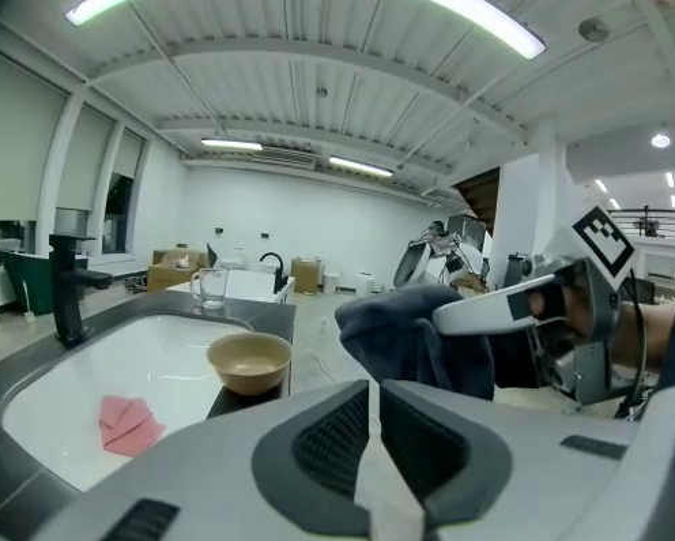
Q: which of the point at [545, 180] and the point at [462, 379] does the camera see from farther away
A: The point at [545, 180] is deeper.
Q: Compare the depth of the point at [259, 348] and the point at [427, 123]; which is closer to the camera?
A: Going with the point at [259, 348].
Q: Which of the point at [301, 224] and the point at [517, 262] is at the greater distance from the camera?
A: The point at [301, 224] is further away.
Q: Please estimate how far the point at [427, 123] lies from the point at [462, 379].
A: Estimated: 10.9 ft.
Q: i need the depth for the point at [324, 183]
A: Approximately 15.6 ft.
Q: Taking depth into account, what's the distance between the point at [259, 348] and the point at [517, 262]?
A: I'd say 10.1 ft.
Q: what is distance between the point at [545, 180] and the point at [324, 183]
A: Estimated: 14.0 ft.
